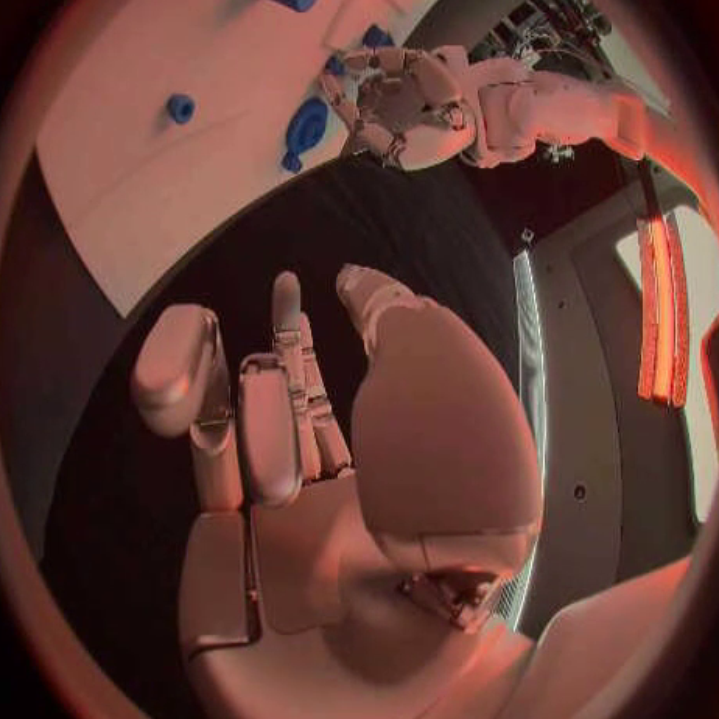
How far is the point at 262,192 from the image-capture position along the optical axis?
225 millimetres

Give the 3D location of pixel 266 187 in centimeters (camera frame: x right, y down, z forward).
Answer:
(-12.2, -18.2, 22.6)

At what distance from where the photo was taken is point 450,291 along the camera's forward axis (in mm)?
1108

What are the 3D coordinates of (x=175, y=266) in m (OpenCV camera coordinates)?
(-0.195, -0.077, 0.162)

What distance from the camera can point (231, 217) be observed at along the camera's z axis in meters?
0.20

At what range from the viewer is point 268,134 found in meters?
0.15

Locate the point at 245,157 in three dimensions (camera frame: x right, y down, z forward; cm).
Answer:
(-11.3, -15.9, 15.2)

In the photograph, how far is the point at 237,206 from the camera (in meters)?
0.20

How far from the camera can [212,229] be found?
185 mm

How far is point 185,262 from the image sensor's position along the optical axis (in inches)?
6.87

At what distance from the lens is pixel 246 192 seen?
19.6cm

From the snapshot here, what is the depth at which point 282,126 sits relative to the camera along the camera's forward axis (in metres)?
0.16
